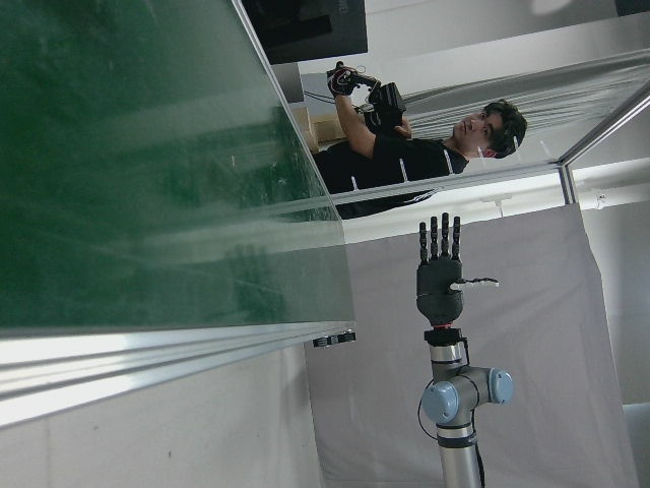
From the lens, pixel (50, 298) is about 115 mm away.
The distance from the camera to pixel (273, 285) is 361 mm.
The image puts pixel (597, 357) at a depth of 1402 mm.
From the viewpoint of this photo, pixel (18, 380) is 103 mm away.
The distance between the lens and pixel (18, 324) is 104 mm.
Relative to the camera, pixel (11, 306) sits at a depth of 103 mm.
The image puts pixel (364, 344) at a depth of 1509 mm.
